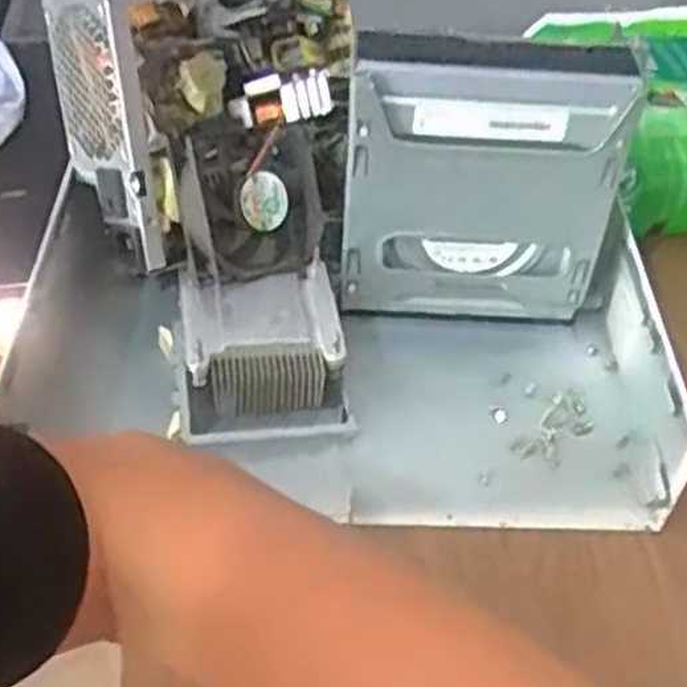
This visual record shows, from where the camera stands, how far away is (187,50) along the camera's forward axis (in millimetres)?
597

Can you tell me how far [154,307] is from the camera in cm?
58.5

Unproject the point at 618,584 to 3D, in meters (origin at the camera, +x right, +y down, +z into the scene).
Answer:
(0.133, 0.117, 0.457)

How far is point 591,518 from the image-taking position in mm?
487

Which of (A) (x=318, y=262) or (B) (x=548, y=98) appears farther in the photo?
(A) (x=318, y=262)

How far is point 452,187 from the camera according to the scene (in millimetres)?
522

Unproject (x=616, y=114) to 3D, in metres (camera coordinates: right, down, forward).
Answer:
(0.140, -0.117, 0.491)

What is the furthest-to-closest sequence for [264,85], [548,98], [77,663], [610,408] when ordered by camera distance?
[77,663] → [264,85] → [610,408] → [548,98]

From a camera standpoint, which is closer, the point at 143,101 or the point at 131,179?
the point at 131,179

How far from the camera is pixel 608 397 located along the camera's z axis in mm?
541

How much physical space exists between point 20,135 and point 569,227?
81.0 centimetres

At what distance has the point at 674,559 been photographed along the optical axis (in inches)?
18.41

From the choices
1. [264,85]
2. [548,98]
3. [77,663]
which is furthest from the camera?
[77,663]

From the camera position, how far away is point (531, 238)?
544 mm

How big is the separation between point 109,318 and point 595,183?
293 millimetres

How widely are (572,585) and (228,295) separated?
23.0 cm

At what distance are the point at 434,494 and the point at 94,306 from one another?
23.7cm

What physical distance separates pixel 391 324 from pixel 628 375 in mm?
142

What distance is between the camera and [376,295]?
1.858 feet

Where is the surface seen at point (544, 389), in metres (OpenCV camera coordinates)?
(0.115, 0.026, 0.543)

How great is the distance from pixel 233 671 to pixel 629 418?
1.031 feet

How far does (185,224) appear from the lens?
52.2 cm

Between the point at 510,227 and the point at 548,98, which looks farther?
the point at 510,227
